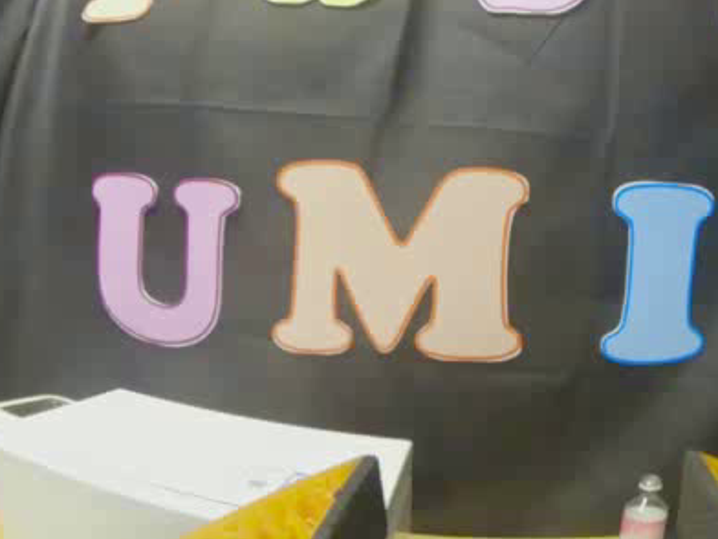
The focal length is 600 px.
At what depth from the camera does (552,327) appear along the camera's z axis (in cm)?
82.2

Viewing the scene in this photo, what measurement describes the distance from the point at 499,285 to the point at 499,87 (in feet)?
1.10

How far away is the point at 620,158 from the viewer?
79.2cm

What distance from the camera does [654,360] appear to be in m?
0.80

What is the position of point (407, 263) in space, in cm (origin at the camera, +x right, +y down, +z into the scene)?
(7.0, -1.0, 85.3)

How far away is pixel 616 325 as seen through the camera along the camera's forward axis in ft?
2.64

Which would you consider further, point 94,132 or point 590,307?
point 94,132

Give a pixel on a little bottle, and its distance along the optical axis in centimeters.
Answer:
(643, 530), 66.5 centimeters

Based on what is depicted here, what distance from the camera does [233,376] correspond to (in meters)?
0.91

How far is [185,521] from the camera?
0.47 metres

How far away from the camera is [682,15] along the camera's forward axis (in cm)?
75.9

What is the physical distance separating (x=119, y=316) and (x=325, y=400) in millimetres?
396

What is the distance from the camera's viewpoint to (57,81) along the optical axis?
102.3 centimetres

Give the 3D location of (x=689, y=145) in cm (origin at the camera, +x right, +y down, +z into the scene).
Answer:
(49.3, -21.1, 76.9)

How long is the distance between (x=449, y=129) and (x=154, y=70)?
54.9 centimetres

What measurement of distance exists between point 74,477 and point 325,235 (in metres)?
0.53

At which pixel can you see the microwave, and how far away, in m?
(184,497), 0.497 m

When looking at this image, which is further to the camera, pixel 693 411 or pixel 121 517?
pixel 693 411

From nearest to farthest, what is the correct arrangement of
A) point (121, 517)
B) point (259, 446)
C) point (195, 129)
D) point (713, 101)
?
point (121, 517) → point (259, 446) → point (713, 101) → point (195, 129)
